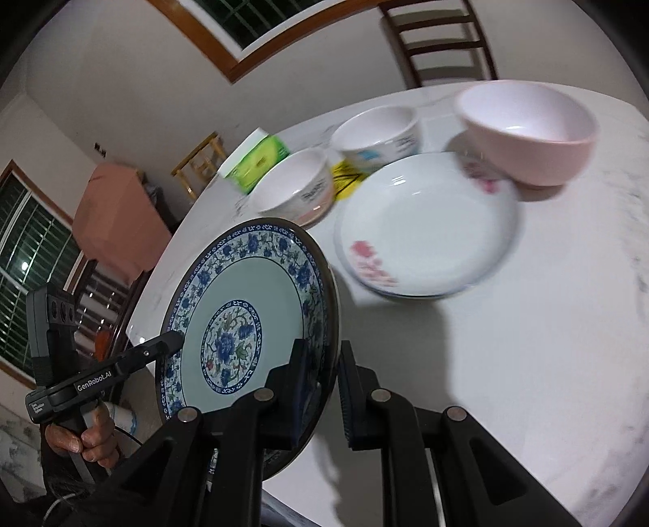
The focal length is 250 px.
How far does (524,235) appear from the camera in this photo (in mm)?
160

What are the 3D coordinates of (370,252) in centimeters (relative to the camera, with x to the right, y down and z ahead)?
(4.7, -2.6, 23.0)

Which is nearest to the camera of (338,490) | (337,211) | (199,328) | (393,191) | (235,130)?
(338,490)

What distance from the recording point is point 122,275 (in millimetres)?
1915

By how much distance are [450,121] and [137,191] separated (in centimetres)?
234.9

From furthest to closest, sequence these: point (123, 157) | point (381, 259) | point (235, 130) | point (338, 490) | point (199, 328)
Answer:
point (123, 157) > point (235, 130) > point (381, 259) > point (199, 328) > point (338, 490)

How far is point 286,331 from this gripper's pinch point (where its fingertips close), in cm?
3.1

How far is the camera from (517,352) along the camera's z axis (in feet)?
0.418

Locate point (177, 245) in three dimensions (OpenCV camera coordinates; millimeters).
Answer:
(-391, -95, 600)

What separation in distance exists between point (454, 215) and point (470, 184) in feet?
0.127

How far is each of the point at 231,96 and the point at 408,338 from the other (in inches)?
58.57

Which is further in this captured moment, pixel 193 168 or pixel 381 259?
pixel 193 168

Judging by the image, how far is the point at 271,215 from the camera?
277 millimetres

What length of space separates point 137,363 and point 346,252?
0.207m

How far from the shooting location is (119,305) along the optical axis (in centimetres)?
216.2

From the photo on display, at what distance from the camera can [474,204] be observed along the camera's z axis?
0.197m

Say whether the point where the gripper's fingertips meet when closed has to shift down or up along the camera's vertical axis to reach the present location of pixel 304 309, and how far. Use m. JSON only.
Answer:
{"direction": "up", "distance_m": 0.019}

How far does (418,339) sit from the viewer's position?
17.4 cm

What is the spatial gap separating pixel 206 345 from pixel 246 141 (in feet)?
1.484

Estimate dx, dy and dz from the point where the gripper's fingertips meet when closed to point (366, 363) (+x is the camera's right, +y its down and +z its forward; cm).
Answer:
(3.6, 2.9, 5.8)

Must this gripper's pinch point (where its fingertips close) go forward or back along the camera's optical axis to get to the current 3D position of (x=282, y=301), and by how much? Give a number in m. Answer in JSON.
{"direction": "forward", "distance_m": 0.032}

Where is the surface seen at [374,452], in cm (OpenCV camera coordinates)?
(3.9, 12.4, 14.5)

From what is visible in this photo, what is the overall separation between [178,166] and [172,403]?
64.58 inches

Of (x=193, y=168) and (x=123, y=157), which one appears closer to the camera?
(x=193, y=168)

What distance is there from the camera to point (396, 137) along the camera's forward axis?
0.221m

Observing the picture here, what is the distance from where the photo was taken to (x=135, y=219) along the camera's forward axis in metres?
1.727
